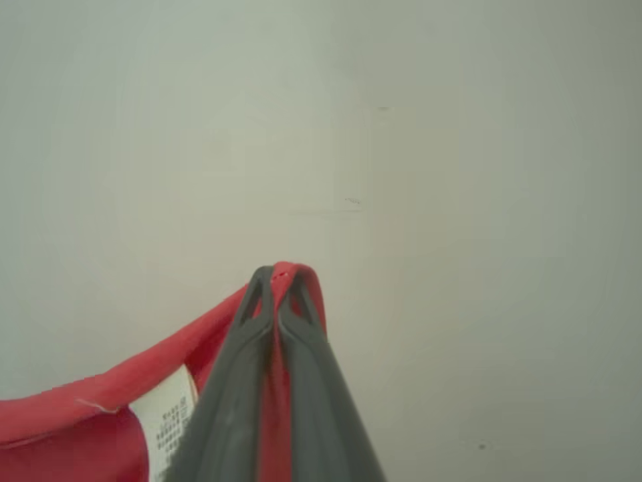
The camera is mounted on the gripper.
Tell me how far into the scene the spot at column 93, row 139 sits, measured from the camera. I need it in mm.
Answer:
372 millimetres
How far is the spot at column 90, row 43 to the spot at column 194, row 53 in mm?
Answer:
139 millimetres
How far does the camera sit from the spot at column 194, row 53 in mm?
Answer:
387 millimetres
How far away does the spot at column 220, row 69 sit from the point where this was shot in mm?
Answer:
389 millimetres
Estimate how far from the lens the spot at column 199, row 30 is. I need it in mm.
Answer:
391 millimetres
